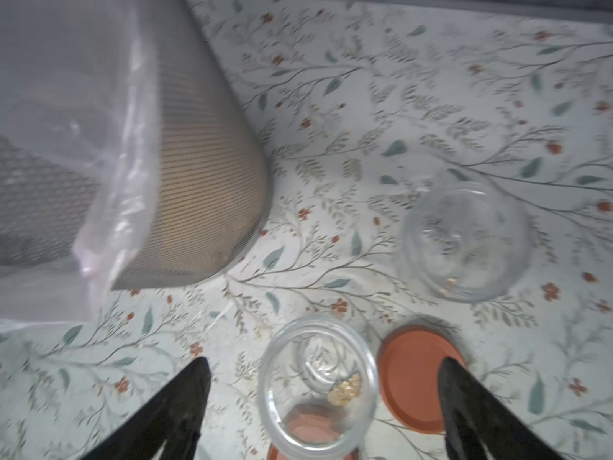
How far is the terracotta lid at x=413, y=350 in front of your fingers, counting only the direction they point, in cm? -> ~10.5 centimeters
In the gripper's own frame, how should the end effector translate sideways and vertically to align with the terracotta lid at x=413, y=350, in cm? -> Right by 8.0 centimeters; down by 11.7 centimeters
